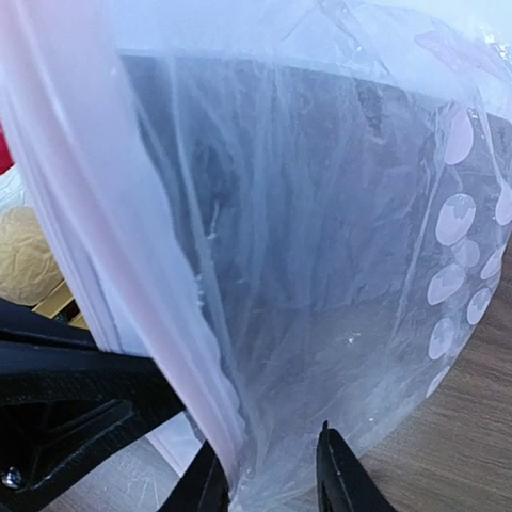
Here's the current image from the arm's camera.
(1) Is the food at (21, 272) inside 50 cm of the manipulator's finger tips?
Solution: yes
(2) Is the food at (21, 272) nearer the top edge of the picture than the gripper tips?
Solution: yes
